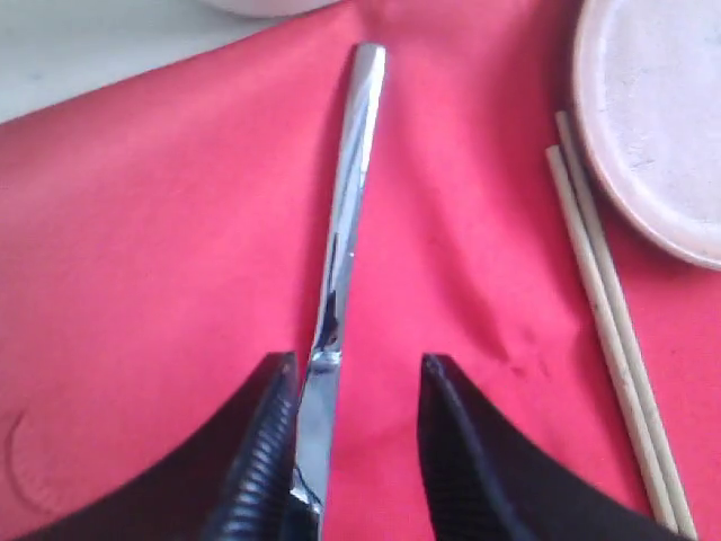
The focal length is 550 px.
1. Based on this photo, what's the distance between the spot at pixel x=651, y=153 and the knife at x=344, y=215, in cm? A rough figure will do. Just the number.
13
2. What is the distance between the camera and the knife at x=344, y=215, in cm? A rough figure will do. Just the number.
20
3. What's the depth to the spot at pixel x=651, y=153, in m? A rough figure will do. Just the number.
0.22
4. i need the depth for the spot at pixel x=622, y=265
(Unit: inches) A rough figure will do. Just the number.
9
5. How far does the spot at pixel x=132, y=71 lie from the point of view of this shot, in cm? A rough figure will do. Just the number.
19
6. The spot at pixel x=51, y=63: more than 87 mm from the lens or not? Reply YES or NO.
YES
